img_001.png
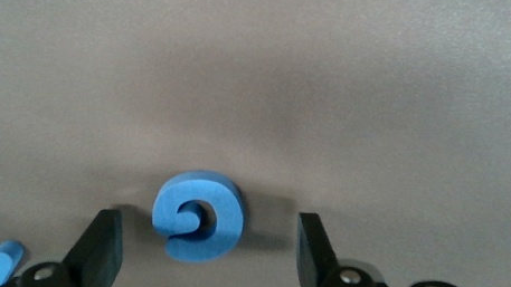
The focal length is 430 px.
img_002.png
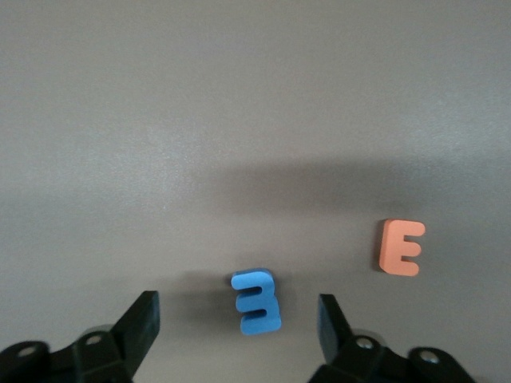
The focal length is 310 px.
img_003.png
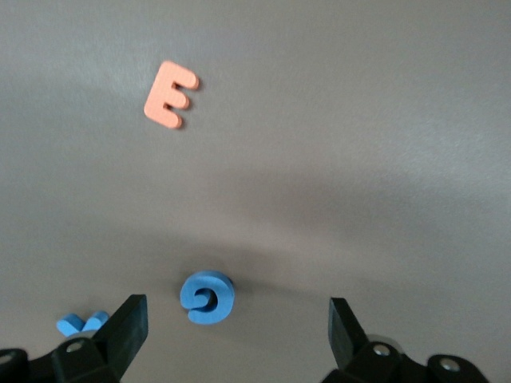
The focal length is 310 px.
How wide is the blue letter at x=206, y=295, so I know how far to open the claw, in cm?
3.3
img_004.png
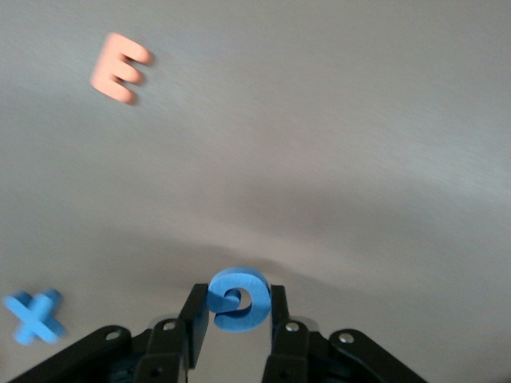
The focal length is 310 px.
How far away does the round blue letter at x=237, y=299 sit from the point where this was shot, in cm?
15.0
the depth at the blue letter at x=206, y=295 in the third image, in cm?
18.8
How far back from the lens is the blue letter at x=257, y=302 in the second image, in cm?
18.0
